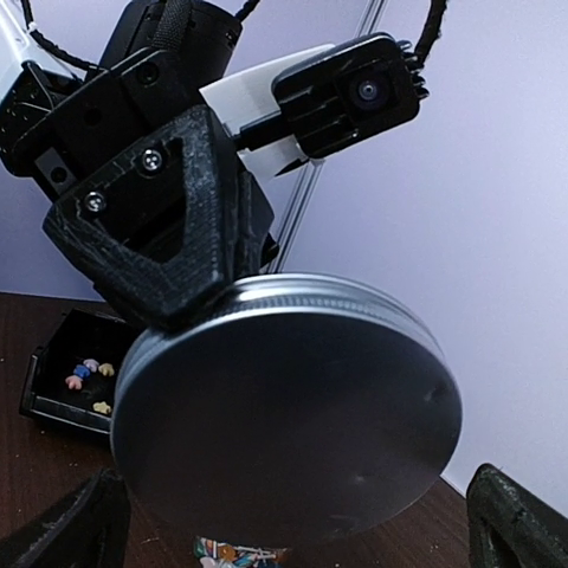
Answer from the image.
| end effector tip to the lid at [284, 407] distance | 0.04 m. |
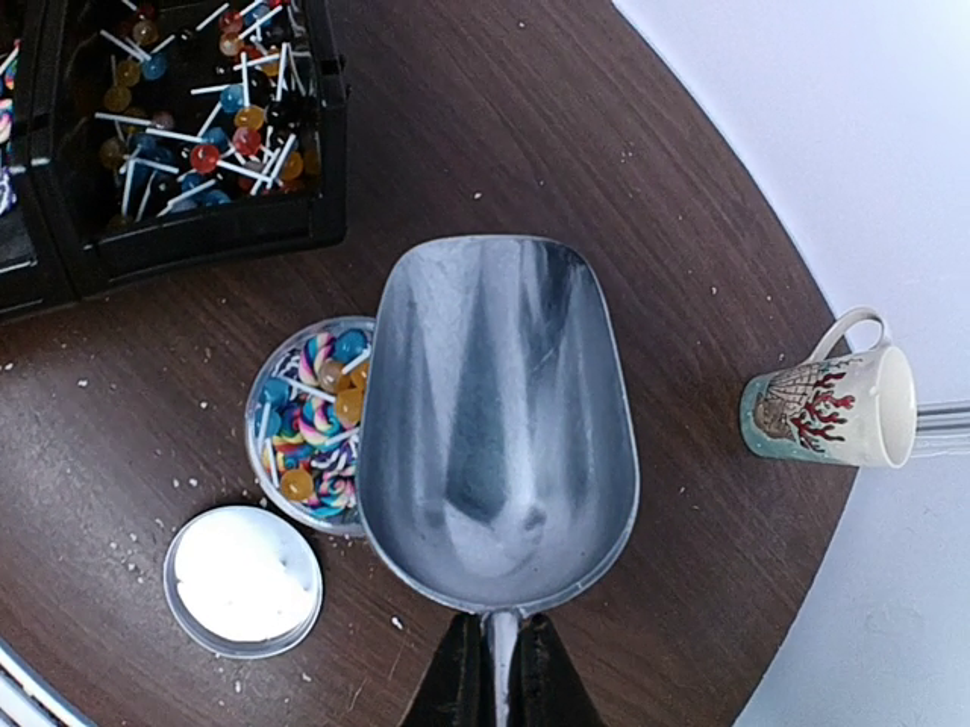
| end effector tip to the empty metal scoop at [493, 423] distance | 0.05 m. |
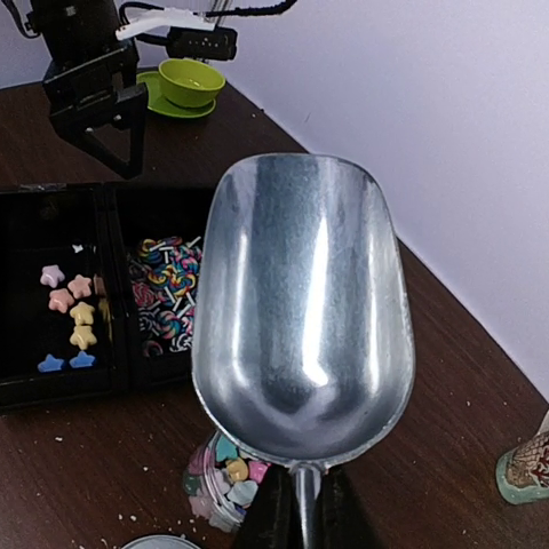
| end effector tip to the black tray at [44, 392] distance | 0.23 m. |
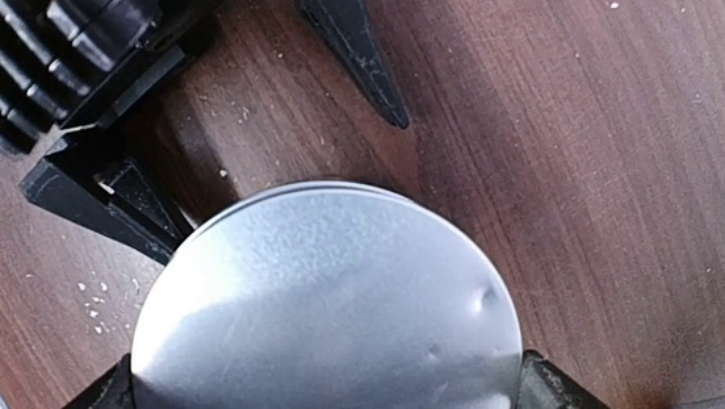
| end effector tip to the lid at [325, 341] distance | 0.02 m. |
